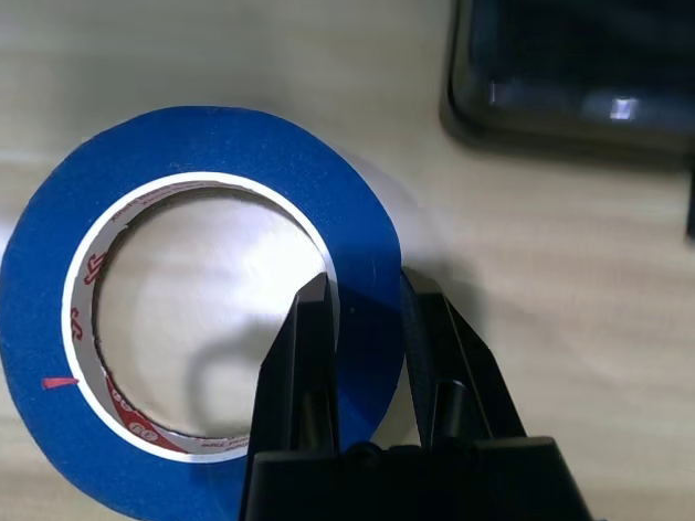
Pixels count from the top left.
The estimated depth of pixel <311, 185> from the camera is 137 mm.
Measured from the camera, pixel <135, 354> is 158 mm away.
Of pixel <347, 467> and pixel <524, 166>, the more distant from the viewpoint is pixel <524, 166>.
Measured point to point, pixel <135, 354> and pixel <684, 163> are 219 mm apart.
The distance from the camera to pixel <684, 163> is 166 mm.
In this image, the depth of pixel <179, 86> is roughly 160 mm.
The distance between the camera and pixel <130, 74> comes out to 159 mm.
